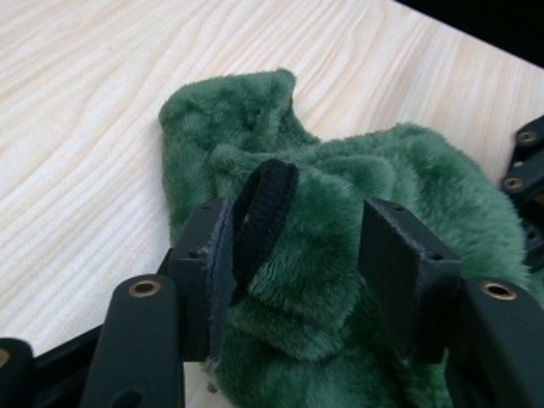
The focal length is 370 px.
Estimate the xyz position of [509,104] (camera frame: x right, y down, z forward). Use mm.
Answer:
(179, -75, 280)

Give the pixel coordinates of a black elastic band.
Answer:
[266, 208]

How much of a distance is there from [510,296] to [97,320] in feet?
0.47

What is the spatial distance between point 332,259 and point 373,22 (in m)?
0.26

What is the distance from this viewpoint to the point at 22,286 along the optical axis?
15.1 cm

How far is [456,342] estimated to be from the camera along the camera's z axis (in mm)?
70

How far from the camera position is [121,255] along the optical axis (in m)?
0.17

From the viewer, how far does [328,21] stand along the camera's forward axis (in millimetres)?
295

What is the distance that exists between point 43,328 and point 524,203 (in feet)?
0.70

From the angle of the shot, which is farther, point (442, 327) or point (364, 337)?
point (364, 337)

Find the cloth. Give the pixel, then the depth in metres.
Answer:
(415,170), 0.136 metres

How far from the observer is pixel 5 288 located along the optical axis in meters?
0.15

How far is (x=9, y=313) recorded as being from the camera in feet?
0.47

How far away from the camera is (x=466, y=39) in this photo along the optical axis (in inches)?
12.55

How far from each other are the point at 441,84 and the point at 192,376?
26.1cm

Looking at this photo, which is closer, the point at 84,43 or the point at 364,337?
the point at 364,337

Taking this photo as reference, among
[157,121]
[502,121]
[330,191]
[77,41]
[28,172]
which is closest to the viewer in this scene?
[330,191]

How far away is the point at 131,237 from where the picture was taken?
0.17 m

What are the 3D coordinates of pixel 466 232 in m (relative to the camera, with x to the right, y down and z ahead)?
(0.065, 0.009, 0.125)
